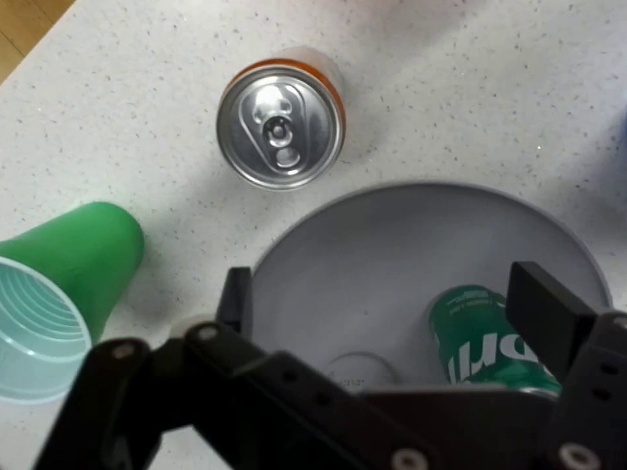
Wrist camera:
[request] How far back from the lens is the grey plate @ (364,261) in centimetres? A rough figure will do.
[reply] Its depth is about 33cm.
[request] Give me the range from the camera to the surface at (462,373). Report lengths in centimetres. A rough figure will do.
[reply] Depth: 27cm.
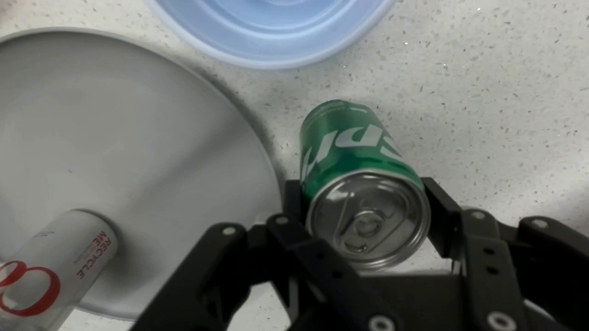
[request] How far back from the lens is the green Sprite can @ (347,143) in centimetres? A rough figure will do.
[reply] Its depth is about 15cm.
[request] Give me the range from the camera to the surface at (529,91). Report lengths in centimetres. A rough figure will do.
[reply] Depth: 23cm.
